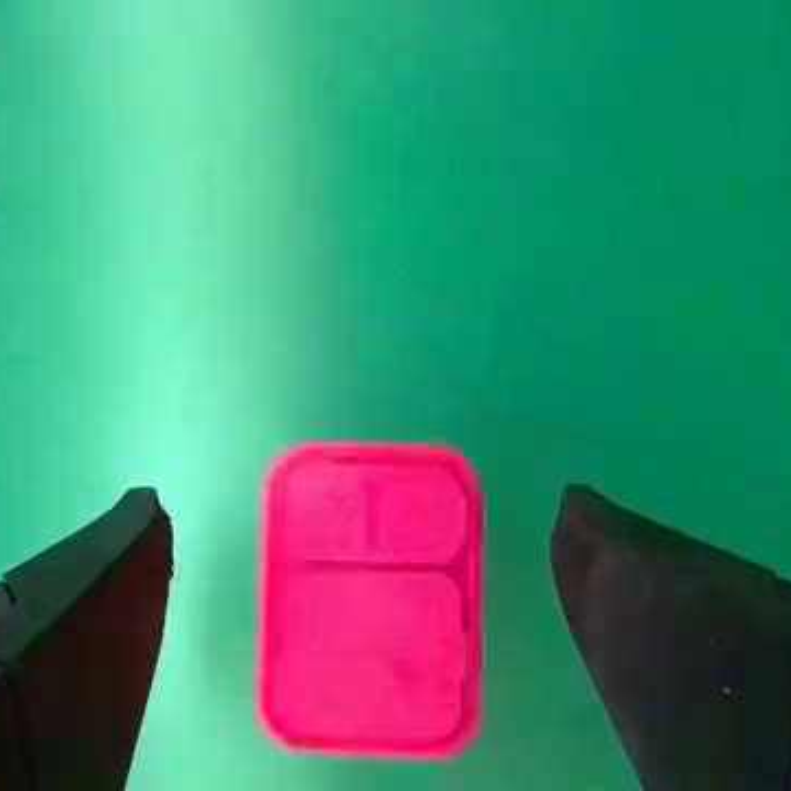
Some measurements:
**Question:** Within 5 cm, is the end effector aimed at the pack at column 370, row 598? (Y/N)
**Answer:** Y

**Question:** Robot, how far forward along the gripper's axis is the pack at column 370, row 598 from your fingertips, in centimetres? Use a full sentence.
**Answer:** The pack at column 370, row 598 lies ahead of the gripper tips, along the gripper axis, by 3.2 cm.

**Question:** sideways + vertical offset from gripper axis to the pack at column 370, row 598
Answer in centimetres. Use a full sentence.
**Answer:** The in-plane displacement from the gripper axis to the pack at column 370, row 598 amounts to 0.6 cm right and 3.6 cm down.

